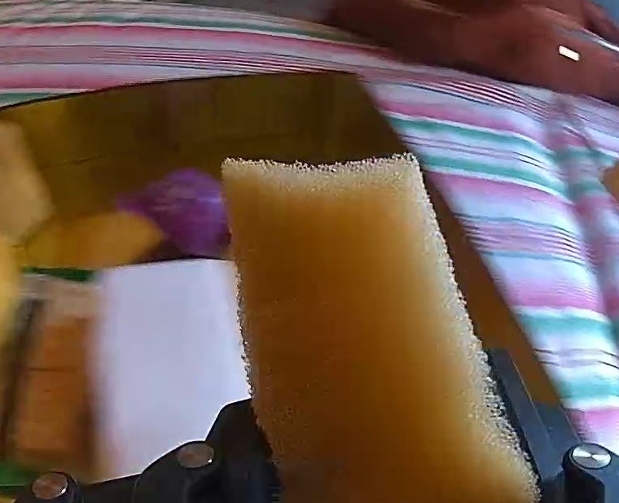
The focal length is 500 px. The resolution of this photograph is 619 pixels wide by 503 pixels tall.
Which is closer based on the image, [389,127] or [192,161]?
[389,127]

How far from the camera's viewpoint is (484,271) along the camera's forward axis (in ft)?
0.73

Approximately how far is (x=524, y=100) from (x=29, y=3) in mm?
544

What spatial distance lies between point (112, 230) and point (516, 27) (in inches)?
14.88

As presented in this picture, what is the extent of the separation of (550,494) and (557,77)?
47.8 centimetres

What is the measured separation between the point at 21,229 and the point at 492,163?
32.7 centimetres

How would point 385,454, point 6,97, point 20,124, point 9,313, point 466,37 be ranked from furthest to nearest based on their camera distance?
1. point 466,37
2. point 6,97
3. point 20,124
4. point 9,313
5. point 385,454

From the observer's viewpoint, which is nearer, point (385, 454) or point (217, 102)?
point (385, 454)

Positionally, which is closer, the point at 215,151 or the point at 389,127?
the point at 389,127

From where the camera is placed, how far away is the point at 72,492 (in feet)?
0.23

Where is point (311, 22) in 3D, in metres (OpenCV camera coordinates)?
(-0.004, -0.231, 0.473)

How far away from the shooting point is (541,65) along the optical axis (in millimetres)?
426

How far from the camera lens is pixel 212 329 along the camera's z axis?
19.2 centimetres

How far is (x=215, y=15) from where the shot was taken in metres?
0.46

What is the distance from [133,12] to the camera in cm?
44.4

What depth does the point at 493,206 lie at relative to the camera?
1.079ft

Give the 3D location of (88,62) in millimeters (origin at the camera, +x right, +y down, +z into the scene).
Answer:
(-197, -158, 383)

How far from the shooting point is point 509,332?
0.20 metres

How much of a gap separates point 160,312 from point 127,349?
0.070 feet

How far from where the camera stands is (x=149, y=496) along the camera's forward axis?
2.73 inches

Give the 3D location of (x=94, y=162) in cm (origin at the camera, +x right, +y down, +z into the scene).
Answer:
(-14.4, -5.6, 30.7)

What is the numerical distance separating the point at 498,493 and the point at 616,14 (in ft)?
3.69

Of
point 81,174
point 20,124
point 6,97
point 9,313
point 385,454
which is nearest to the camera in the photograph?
point 385,454
